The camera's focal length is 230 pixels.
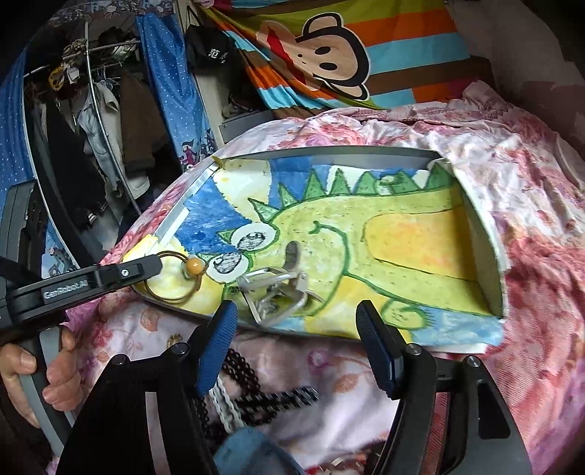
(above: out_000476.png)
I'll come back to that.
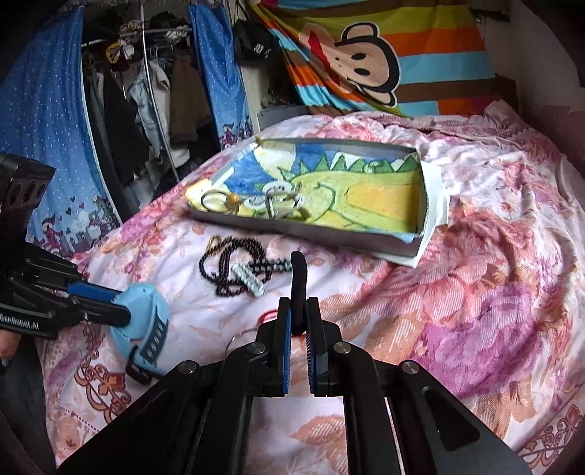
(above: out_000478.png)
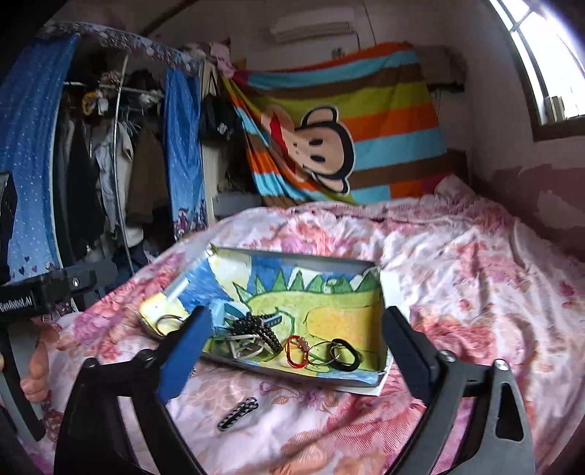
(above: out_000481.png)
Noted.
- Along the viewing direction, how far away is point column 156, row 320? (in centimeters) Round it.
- 29 centimeters
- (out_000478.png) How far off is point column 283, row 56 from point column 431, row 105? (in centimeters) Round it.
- 101 centimeters
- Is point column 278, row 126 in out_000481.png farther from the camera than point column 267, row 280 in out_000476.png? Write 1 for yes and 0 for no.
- 1
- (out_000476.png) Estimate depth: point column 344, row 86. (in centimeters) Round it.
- 109 centimeters
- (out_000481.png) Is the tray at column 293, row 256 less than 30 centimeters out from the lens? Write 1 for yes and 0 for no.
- 0
